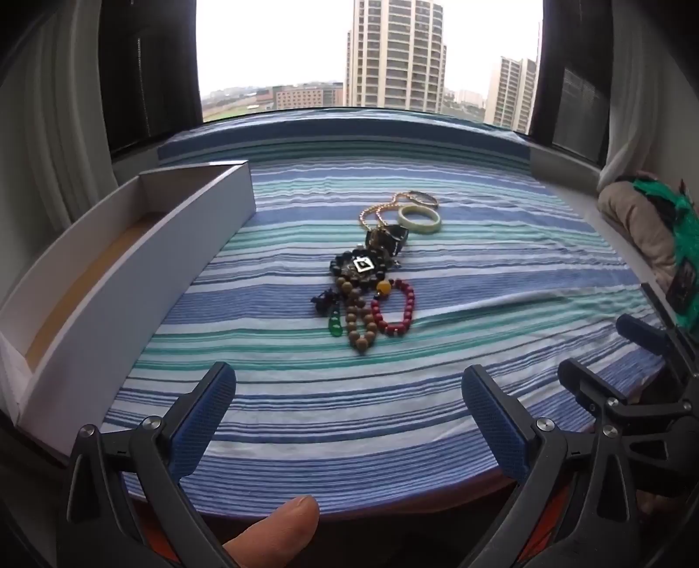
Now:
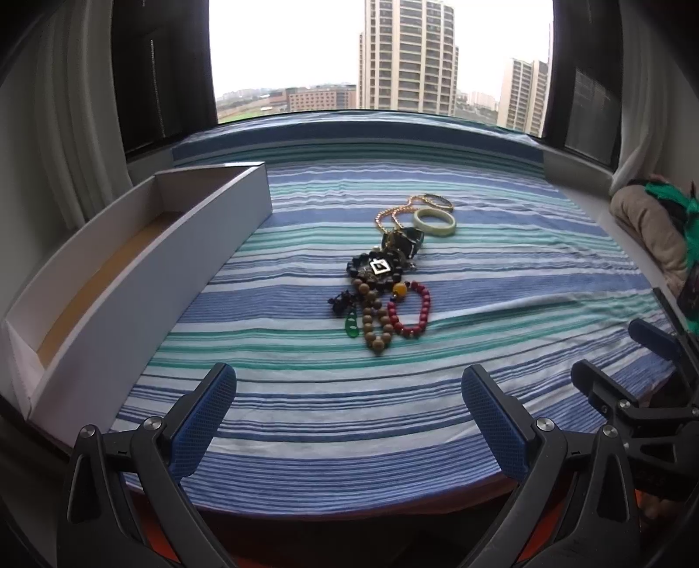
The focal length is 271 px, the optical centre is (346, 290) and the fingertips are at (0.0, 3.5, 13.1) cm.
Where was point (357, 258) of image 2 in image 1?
[340, 256]
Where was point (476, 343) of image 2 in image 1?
[462, 341]
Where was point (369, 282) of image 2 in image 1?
[353, 281]
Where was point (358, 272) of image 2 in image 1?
[341, 271]
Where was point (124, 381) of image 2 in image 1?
[110, 384]
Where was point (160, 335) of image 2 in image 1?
[145, 336]
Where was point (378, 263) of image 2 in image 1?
[362, 261]
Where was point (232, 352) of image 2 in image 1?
[216, 353]
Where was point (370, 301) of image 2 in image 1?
[354, 299]
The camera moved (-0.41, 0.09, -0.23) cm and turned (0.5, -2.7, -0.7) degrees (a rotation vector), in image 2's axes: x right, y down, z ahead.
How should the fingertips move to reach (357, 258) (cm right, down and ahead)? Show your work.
Same point in image 1: (340, 256)
Lens distortion: small
Without the rotation = (340, 256) rotated by (-0.5, 2.7, 0.7) degrees = (353, 258)
Shift in x = 353 - 357 = -4 px, too small to triangulate
Depth by eye ≈ 35.8 cm
Right of the camera = (x - centre x) × depth / focal length = (357 - 346) × 35.8 / 271 = 1.5 cm
Down from the camera = (y - centre y) × depth / focal length = (258 - 290) × 35.8 / 271 = -4.2 cm
Offset = (right, down, depth) - fingertips = (1.5, -4.2, 35.8) - (0.0, 3.5, 13.1) = (1.5, -7.7, 22.7) cm
Would the fingertips close on that exact spot? no
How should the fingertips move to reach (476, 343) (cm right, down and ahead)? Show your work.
Same point in image 1: (462, 341)
Lens distortion: too large to triangulate
Depth by eye ≈ 26.6 cm
Right of the camera ≈ 14.1 cm
Down from the camera ≈ 5.8 cm
Offset = (right, down, depth) - fingertips = (14.1, 5.8, 26.6) - (0.0, 3.5, 13.1) = (14.1, 2.3, 13.5) cm
Would the fingertips close on that exact spot? no
